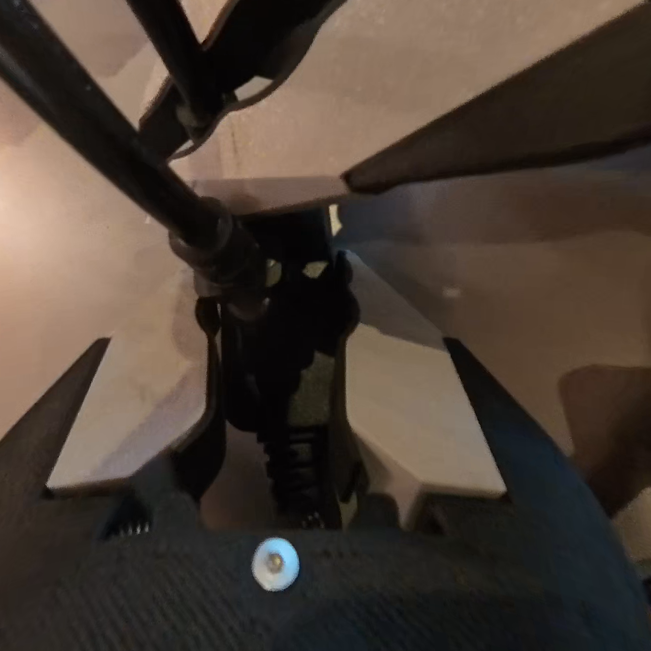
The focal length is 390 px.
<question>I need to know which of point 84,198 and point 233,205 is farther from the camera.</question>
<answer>Point 84,198</answer>
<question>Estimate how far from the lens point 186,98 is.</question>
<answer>3.0 inches</answer>
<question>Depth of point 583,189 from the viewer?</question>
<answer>5.9 inches</answer>
